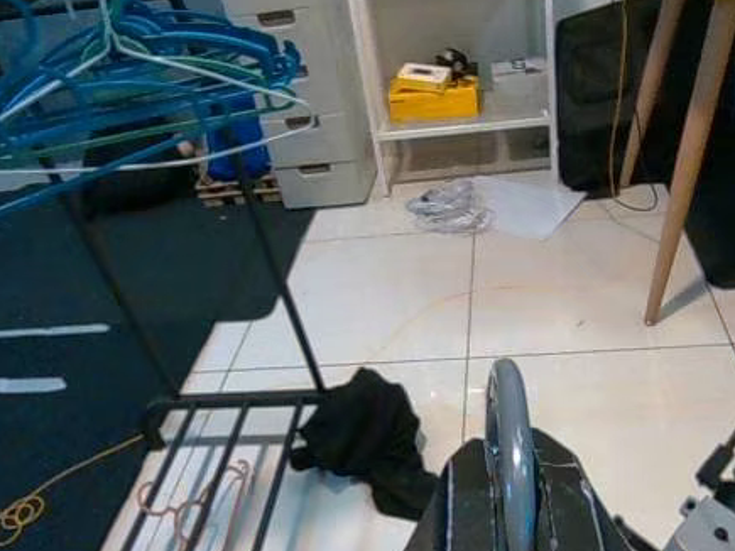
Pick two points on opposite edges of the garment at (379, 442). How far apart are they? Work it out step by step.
Real span ≈ 20.9 cm
Edge pixels: (317, 411), (421, 464)
Span in pixels = √((421 − 317)² + (464 − 411)²) = 117 px
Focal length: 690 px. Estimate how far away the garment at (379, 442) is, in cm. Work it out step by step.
Distance = focal length × real span / span in pixels = 690 × 20.9 / 117 = 123.3 cm
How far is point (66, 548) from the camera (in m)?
1.145
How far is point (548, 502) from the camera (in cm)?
8.3
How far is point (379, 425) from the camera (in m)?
1.218
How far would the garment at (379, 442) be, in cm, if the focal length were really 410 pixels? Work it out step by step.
Distance = focal length × real span / span in pixels = 410 × 20.9 / 117 = 73.2 cm
